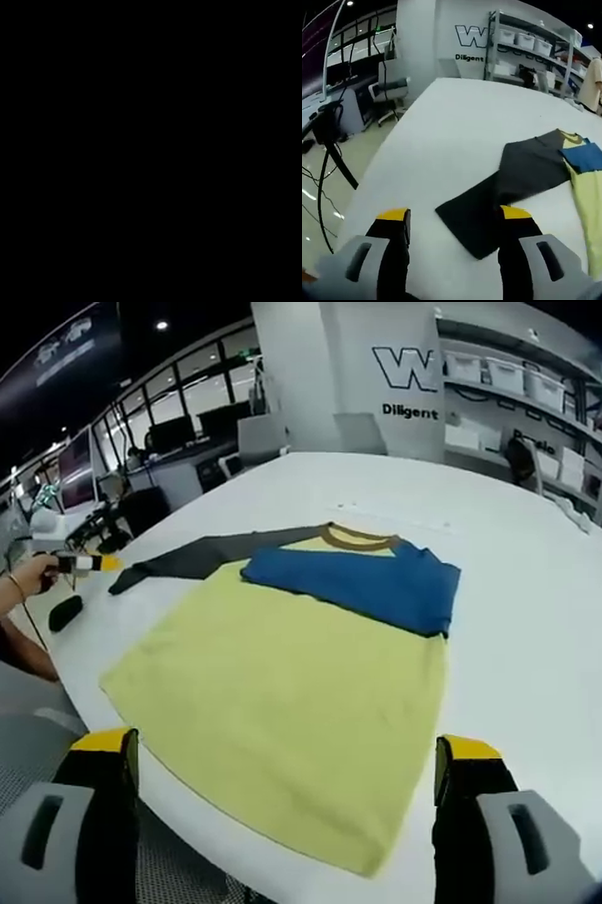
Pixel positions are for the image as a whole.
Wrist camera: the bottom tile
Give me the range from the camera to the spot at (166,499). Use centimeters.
217.7 cm
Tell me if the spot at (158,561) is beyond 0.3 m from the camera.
Yes
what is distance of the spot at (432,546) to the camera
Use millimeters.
399 mm
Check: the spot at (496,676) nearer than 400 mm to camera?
Yes
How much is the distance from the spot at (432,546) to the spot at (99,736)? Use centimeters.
47.1 cm
